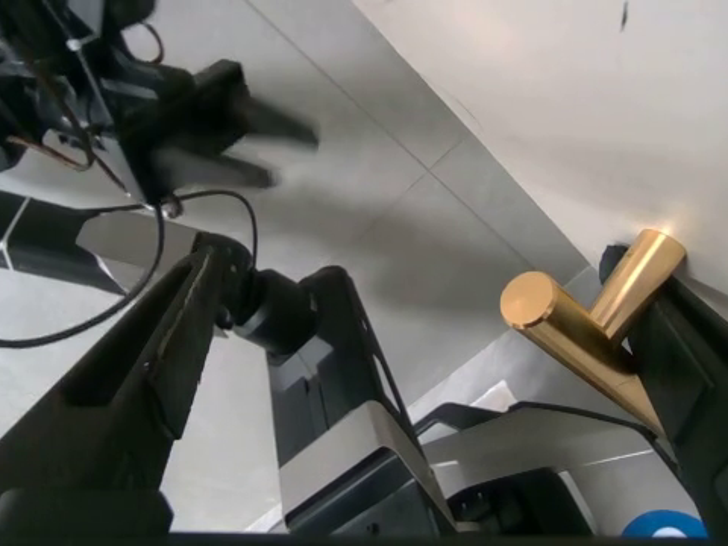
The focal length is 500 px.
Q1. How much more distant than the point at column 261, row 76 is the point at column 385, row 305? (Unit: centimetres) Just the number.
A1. 26.9

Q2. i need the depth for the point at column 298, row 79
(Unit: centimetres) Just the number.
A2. 56.6

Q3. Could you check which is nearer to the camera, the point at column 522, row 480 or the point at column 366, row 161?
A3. point at column 522, row 480

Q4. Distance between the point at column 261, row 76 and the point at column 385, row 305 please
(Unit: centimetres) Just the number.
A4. 41.5

